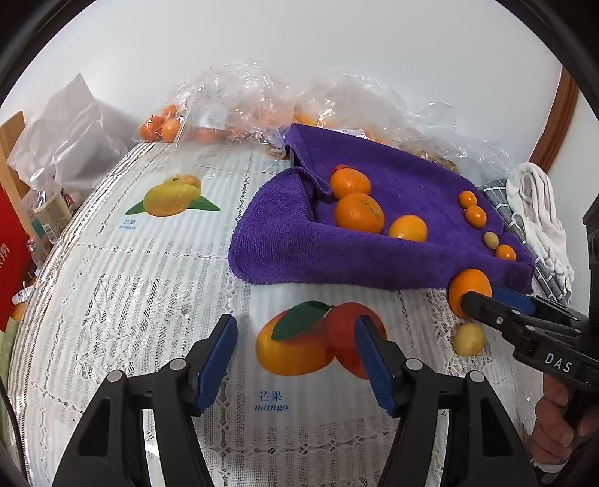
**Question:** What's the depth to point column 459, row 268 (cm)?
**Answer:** 16 centimeters from the camera.

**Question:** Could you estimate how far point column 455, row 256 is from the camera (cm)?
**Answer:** Point column 455, row 256 sits about 15 centimeters away.

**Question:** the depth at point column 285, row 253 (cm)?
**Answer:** Roughly 14 centimeters from the viewpoint.

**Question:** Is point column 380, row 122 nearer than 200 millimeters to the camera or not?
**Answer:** No.

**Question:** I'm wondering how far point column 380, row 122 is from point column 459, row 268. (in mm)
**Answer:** Just about 271 millimeters.

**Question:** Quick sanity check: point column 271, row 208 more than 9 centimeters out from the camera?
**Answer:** Yes.

